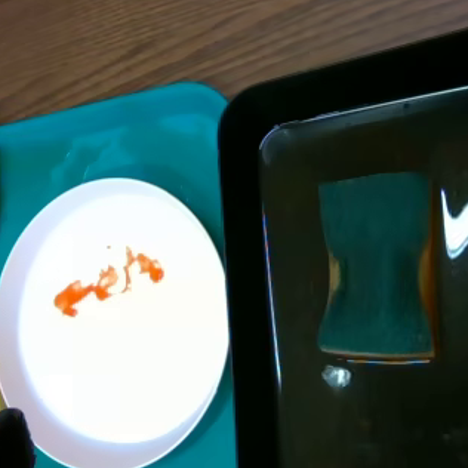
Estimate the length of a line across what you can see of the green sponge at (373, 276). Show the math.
Actual span: about 9.3 cm
Edges: (373, 175), (373, 354)
Span in the image = 354 - 175 = 179 px
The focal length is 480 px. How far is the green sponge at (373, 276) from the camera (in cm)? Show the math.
Distance from the camera = focal length * actual span / span in the image = 480 * 9.3 / 179 = 24.9 cm
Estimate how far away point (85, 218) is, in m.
0.343
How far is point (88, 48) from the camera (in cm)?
37.1
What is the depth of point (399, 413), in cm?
25.1
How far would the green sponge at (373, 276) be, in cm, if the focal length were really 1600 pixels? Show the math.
Distance from the camera = focal length * actual span / span in the image = 1600 * 9.3 / 179 = 83.1 cm
